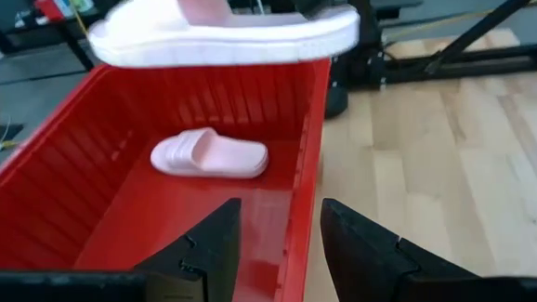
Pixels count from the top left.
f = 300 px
- will need to grip the pink slide, how wide is it
- around 0.102 meters
- How far does the bin lie from the point of view of this shot?
- around 0.535 meters
- Give the 3D distance separating the bin at column 76, row 210 and the pink slide at column 195, row 154.
- around 0.234 meters
